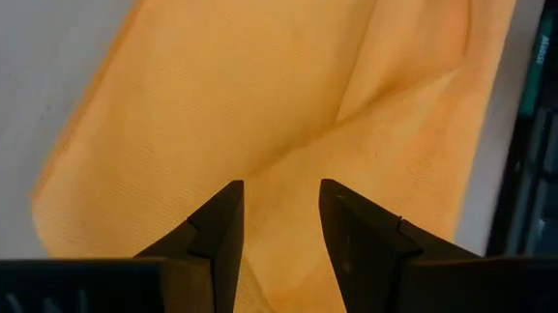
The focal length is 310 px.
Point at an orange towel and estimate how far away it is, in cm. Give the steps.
Position in the image: (292, 75)
Edges: (102, 66), (470, 162)
Apparent size = √((470 − 102)² + (162 − 66)²) = 380 px
Physical size ≈ 22.6 cm
Distance = focal length × physical size / apparent size = 310 × 22.6 / 380 = 18.4 cm
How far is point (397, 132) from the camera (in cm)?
18.6
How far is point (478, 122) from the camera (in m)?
0.199
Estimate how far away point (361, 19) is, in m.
0.202
